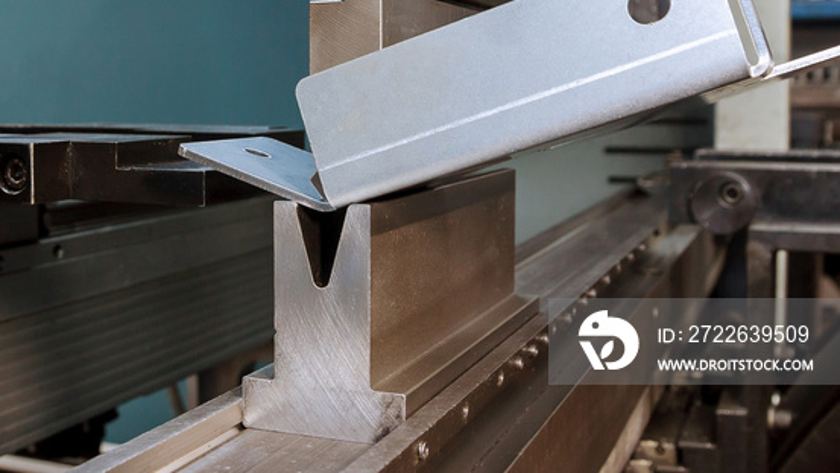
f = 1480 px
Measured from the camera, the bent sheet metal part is 55.5 cm away.
